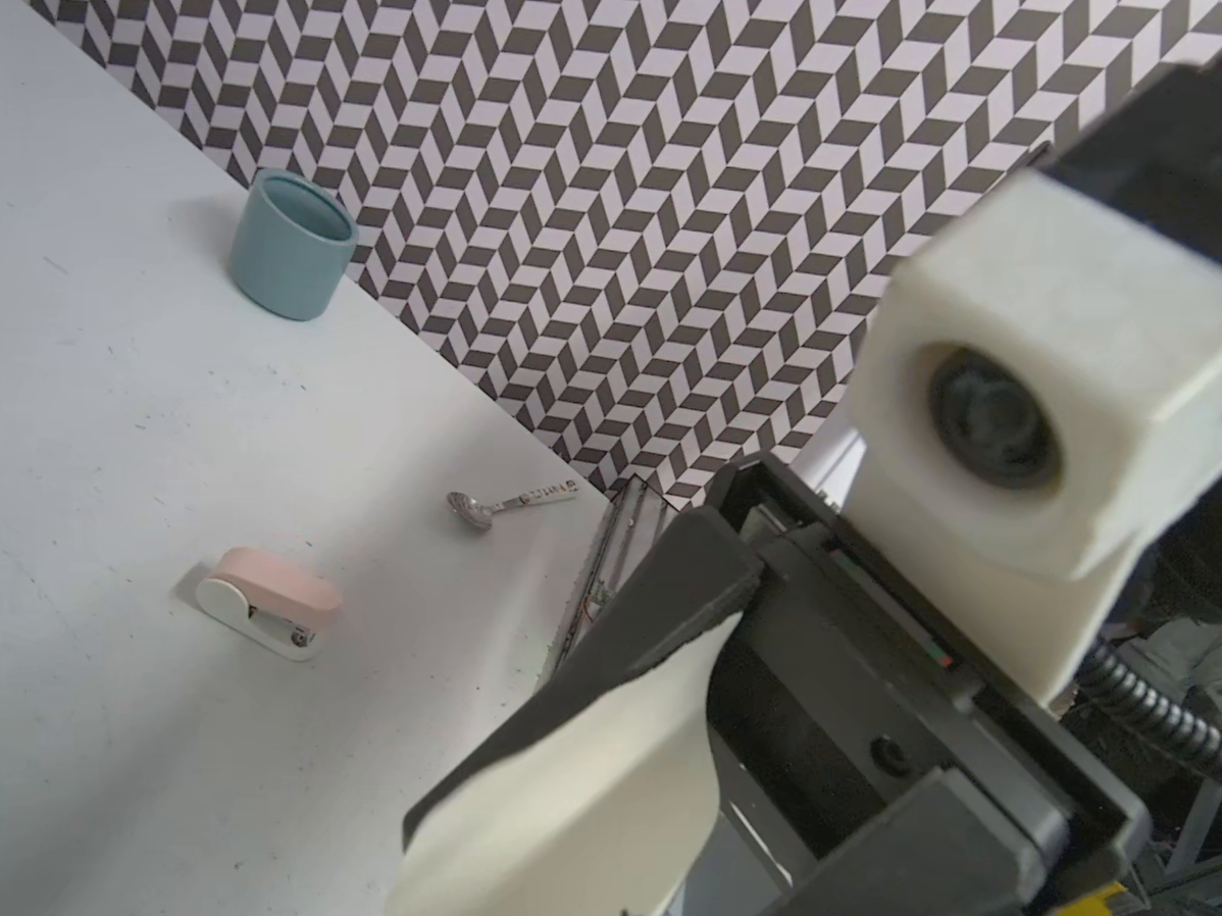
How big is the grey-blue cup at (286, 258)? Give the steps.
Actual size ≈ 10.2 cm
Edges: (266, 309), (316, 184)
Size in pixels = √((316 - 266)² + (309 - 184)²) = 135 px
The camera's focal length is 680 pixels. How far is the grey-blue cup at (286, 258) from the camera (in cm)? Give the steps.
Distance from the camera = focal length × actual size / size in pixels = 680 × 10.2 / 135 = 51.4 cm
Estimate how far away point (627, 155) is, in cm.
59.5
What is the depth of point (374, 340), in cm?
60.0
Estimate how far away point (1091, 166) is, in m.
0.074
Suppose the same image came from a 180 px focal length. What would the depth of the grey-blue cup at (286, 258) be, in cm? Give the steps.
Distance from the camera = focal length × actual size / size in pixels = 180 × 10.2 / 135 = 13.6 cm
